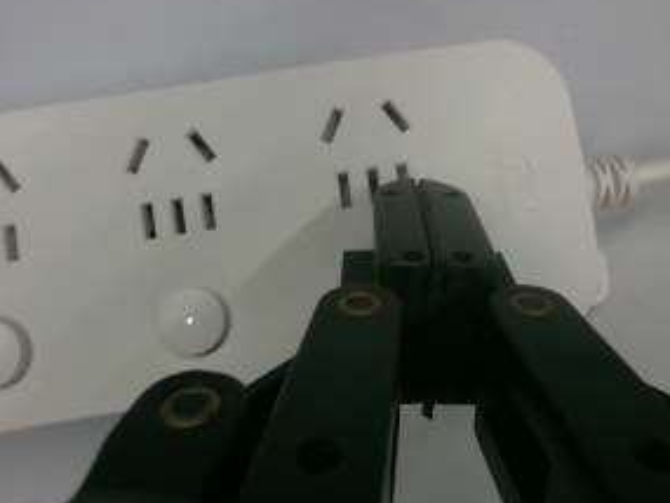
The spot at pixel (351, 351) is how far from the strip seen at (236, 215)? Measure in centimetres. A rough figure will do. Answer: It comes to 6 centimetres.
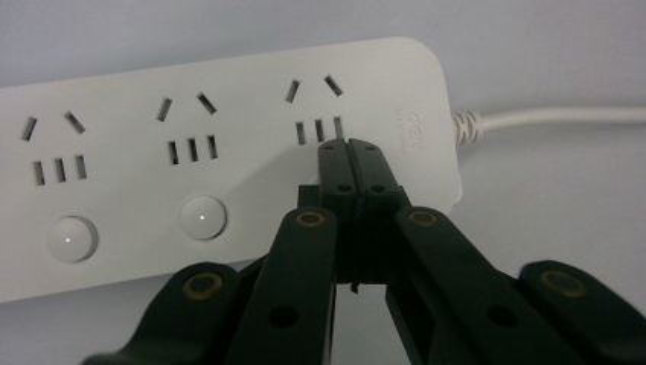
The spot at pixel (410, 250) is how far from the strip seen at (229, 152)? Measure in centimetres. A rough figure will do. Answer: It comes to 7 centimetres.
